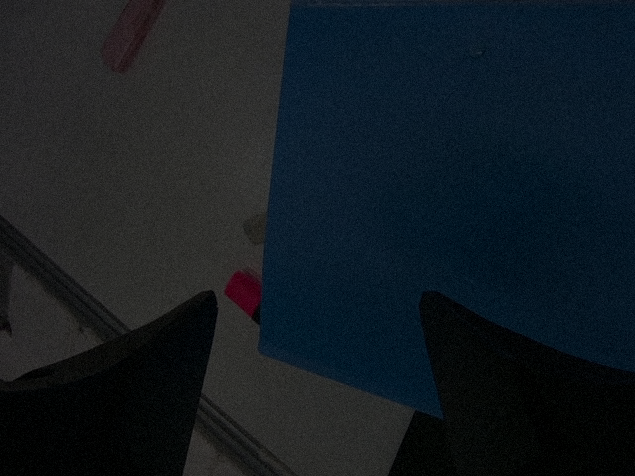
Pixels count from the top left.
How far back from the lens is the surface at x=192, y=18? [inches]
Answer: That's 11.8 inches.
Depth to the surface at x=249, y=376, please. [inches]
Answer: Around 13.3 inches.
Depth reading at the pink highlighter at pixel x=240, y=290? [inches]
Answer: I'd estimate 12.1 inches.
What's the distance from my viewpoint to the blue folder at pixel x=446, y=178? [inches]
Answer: It's roughly 8.5 inches from the lens.
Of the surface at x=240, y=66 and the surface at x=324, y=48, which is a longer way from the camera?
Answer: The surface at x=240, y=66.
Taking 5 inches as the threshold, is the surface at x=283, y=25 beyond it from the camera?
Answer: Yes
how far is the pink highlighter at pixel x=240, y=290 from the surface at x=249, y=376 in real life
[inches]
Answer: That's roughly 3.3 inches.
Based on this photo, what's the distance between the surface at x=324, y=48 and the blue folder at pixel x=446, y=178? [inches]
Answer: They're about 4.2 inches apart.
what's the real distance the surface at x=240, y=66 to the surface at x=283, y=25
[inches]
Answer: My estimate is 1.8 inches.
